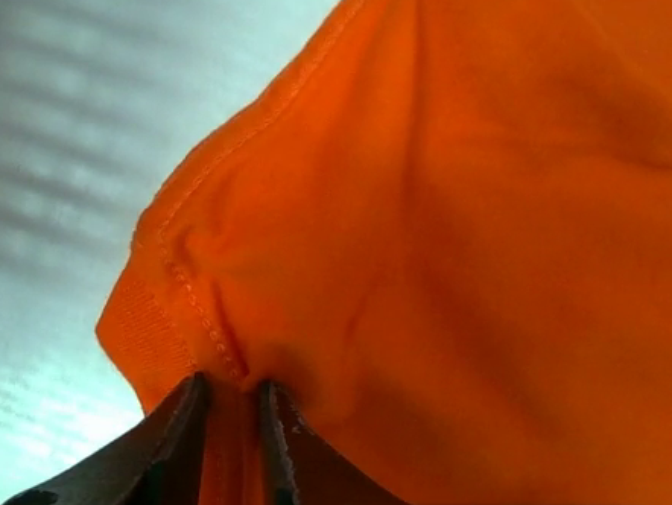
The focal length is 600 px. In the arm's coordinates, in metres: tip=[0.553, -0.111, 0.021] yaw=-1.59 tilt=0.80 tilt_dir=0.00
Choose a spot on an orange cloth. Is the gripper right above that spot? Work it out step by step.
Orange cloth: at (465, 230)
Going straight down, the gripper lands at: (232, 392)
Gap right in the picture ≈ 0.055 m
Gap up in the picture ≈ 0.040 m
Picture right, in the arm's axes = (cos(yaw), sin(yaw)) = (cos(-1.59), sin(-1.59)) = (-0.019, -1.000)
Picture up, in the arm's axes = (-sin(yaw), cos(yaw)) = (1.000, -0.019)
Move = gap right × picture right + gap up × picture up = 0.055 × (-0.019, -1.000) + 0.040 × (1.000, -0.019) = (0.039, -0.056) m
New position = tip + move = (0.553, -0.111) + (0.039, -0.056) = (0.592, -0.167) m
Distance to move = √(0.039² + (-0.056)²) = 0.068 m
Lined up (within 0.02 m)? 0.068 ≥ 0.02, so no
